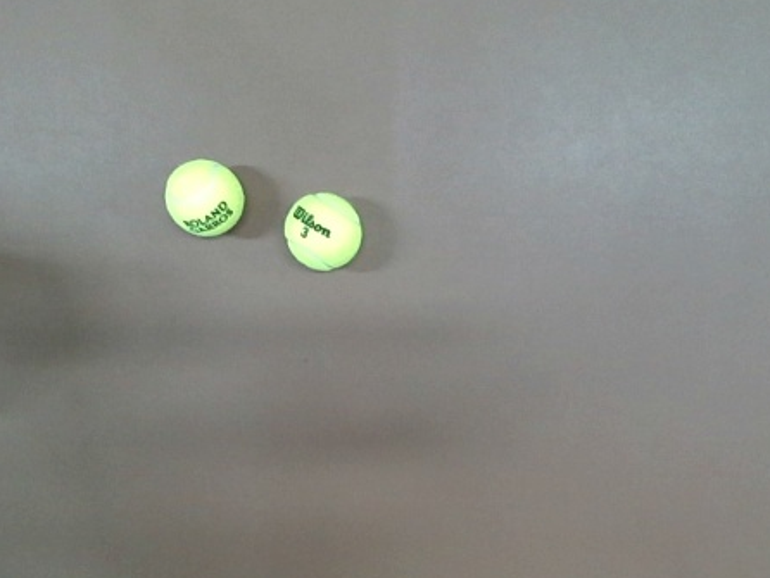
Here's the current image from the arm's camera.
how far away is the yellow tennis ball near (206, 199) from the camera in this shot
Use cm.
The depth is 58.3 cm.
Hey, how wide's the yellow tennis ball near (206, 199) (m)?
roughly 0.067 m
